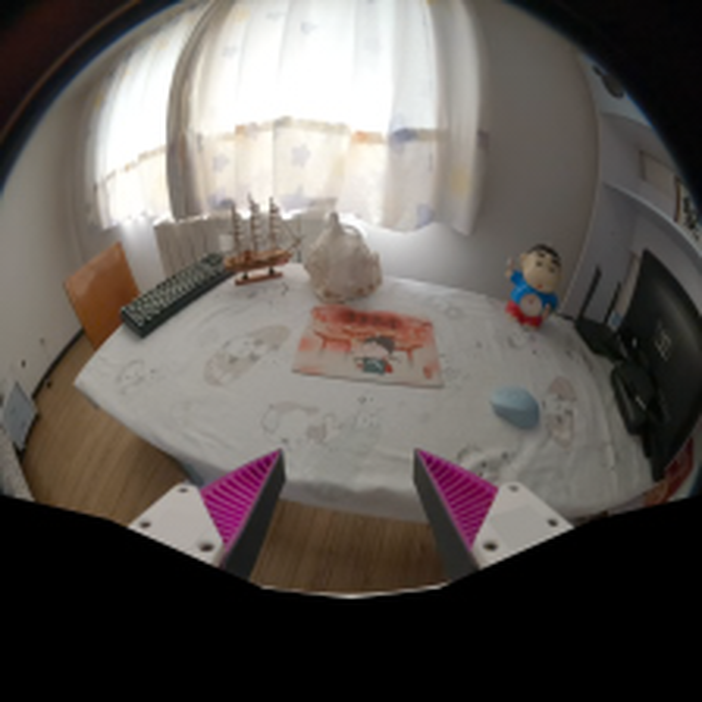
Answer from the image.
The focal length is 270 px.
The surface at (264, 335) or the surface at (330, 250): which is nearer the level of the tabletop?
It's the surface at (264, 335).
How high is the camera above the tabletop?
The camera is at 34.2 centimeters.
